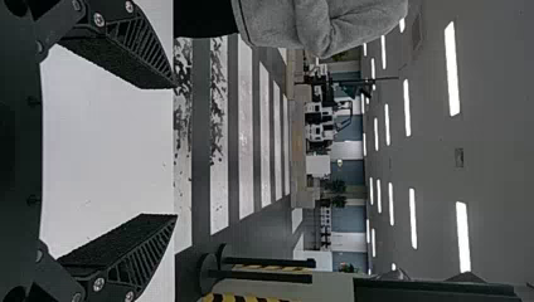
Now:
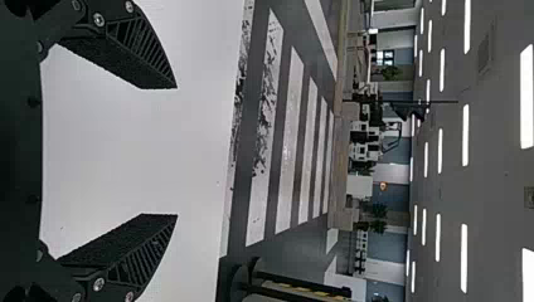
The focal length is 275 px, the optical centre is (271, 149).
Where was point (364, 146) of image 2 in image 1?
[319, 126]
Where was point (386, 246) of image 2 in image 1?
[347, 218]
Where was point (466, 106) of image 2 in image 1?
[405, 81]
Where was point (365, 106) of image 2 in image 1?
[317, 87]
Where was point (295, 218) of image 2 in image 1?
[258, 202]
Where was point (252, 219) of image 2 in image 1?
[215, 207]
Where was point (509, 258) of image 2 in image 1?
[447, 212]
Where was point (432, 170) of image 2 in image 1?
[382, 143]
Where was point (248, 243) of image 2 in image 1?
[213, 231]
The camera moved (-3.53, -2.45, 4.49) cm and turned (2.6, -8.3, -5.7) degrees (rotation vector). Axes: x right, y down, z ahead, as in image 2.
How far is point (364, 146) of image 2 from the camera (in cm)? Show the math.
In image 1: (319, 126)
Lens distortion: small
Corrected for the turn = (319, 126) rotated by (-2.6, 8.3, 5.7) degrees = (363, 145)
Disparity in x = 363 − 364 = -1 px, too small to triangulate
Depth ≈ 875.3 cm
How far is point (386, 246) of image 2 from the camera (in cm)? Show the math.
In image 1: (347, 218)
Lens distortion: small
Corrected for the turn = (347, 218) rotated by (-2.6, 8.3, 5.7) degrees = (385, 245)
Disparity in x = 385 − 386 = -1 px, too small to triangulate
Depth ≈ 1295.7 cm
